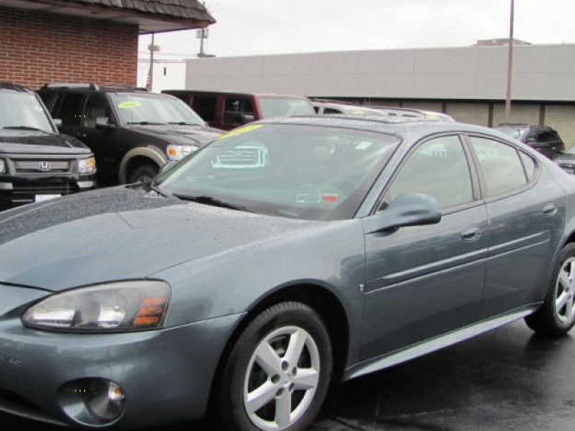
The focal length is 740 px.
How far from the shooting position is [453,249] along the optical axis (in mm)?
4128

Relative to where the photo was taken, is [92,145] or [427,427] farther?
[92,145]

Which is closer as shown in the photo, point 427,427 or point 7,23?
point 427,427

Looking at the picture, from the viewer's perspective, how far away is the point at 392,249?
12.4 ft

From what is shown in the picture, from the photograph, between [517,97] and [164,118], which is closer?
[164,118]

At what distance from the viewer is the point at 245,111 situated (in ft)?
43.6

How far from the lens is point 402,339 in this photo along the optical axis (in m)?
3.93

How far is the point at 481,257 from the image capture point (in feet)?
14.1

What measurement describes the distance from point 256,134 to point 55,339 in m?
2.20

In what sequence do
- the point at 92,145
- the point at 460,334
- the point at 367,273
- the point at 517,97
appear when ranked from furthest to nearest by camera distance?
the point at 517,97 → the point at 92,145 → the point at 460,334 → the point at 367,273

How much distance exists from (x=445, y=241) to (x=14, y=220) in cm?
231

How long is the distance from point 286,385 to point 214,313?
1.85 ft

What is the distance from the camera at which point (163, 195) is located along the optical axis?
4212 mm

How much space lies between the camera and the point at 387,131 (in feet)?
14.2

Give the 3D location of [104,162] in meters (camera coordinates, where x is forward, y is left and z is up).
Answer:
(10.40, 2.60, 0.76)

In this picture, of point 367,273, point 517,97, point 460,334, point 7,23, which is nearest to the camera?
point 367,273

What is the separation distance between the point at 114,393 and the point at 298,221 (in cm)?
125

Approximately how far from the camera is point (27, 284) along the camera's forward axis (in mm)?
3008

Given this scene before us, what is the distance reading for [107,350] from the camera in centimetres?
282

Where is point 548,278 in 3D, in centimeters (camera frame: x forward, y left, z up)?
(505, -176, -42)

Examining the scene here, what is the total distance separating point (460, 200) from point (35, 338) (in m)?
2.58

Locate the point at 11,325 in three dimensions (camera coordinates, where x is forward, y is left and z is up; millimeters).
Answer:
(2903, 1099, -438)

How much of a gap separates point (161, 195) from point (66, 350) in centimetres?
154
